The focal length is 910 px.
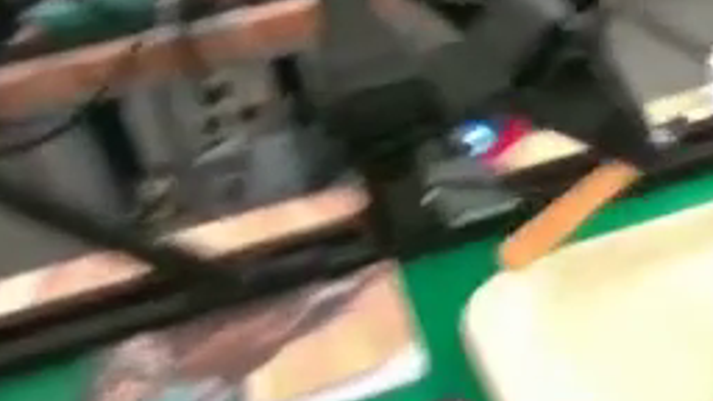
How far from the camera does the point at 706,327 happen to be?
0.502 meters

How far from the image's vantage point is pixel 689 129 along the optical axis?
0.713 meters

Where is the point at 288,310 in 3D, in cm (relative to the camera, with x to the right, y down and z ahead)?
(-4.5, 7.7, 64.7)

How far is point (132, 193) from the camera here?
6.824ft

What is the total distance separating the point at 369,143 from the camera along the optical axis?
2.206 feet

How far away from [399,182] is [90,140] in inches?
55.59

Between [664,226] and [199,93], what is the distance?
1.174 metres

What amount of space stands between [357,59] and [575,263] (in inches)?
7.67

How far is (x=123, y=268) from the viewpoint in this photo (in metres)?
0.775

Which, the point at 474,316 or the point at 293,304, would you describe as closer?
the point at 474,316

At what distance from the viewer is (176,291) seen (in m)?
0.704

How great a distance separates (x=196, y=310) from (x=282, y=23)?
99.1 cm

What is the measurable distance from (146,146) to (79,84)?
1.755ft

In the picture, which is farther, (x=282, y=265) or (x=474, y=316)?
(x=282, y=265)

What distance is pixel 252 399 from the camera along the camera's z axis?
557mm

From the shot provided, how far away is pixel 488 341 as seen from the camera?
53.3 cm

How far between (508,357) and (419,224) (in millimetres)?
180

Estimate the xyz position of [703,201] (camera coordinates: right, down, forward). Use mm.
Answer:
(255, -1, 637)

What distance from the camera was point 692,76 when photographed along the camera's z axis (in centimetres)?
310.5

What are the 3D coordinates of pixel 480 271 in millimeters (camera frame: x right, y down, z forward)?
(88, 50, 635)
